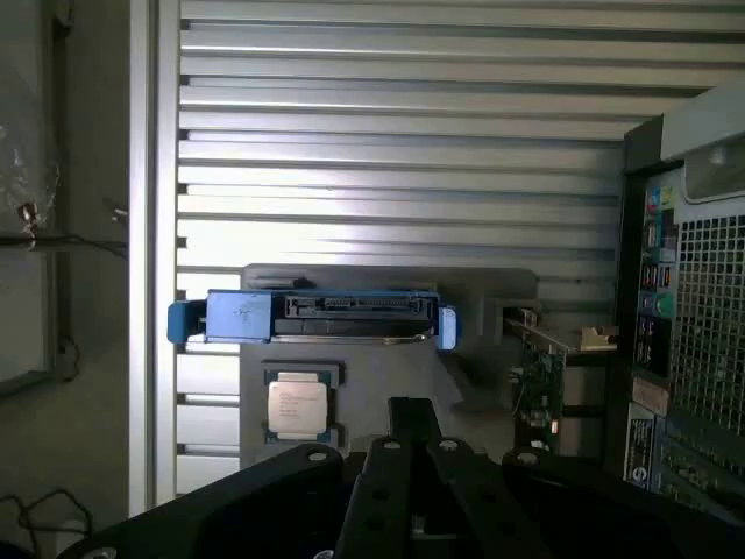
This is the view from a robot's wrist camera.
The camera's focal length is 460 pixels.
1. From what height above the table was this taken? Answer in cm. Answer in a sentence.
It's 34.2 centimeters up.
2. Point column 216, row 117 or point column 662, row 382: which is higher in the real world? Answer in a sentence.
It's point column 662, row 382.
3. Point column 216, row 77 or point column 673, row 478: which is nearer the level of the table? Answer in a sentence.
It's point column 216, row 77.
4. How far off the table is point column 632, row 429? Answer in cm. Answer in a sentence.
Its height is 1.9 centimeters.
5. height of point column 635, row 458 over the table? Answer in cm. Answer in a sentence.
It's 1.9 centimeters up.
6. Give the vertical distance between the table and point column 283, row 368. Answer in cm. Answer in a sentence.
Its height is 1.8 centimeters.
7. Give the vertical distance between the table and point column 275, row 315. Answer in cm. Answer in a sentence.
It's 15.7 centimeters up.
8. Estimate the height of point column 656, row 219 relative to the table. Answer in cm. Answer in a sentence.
Its height is 3.6 centimeters.
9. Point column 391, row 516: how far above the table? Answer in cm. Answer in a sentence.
Its height is 26.6 centimeters.
